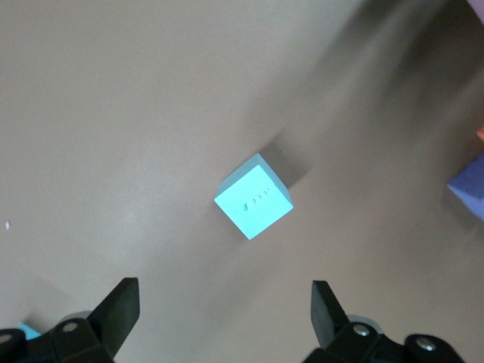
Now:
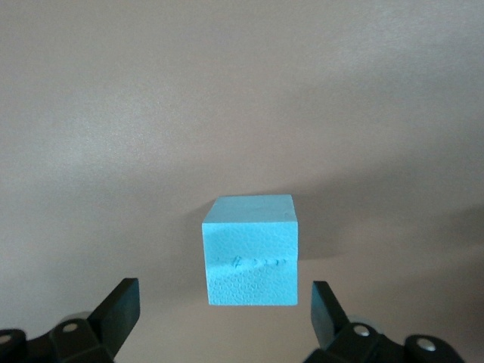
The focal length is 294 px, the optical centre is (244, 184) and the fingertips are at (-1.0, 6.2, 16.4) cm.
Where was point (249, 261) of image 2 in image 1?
[251, 202]
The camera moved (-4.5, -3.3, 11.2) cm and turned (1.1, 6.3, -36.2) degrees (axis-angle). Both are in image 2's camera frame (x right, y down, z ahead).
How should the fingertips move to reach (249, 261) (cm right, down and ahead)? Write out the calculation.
Same point in image 1: (251, 202)
Lens distortion: small
Corrected for the turn = (251, 202) rotated by (-1.1, -6.3, 36.2) degrees = (207, 198)
Shift in y = 198 − 261 = -63 px
Pixels from centre = 198 − 184 = 14 px
Depth = (focal length × move down − pixels from centre × move ahead) / shift = (294 × (-3.3) − 14 × 11.2) / (-63) = (-970.2 − 156.8) / (-63) = -1127 / (-63) = 17.9 cm
Right of the camera = (x − centre x) × depth / focal length = (249 − 244) × 17.9 / 294 = 0.3 cm
Down from the camera = (y − centre y) × depth / focal length = (261 − 184) × 17.9 / 294 = 4.7 cm
Offset = (right, down, depth) − fingertips = (0.3, 4.7, 17.9) − (-1.0, 6.2, 16.4) = (1.3, -1.5, 1.5) cm
Between the fingers? no
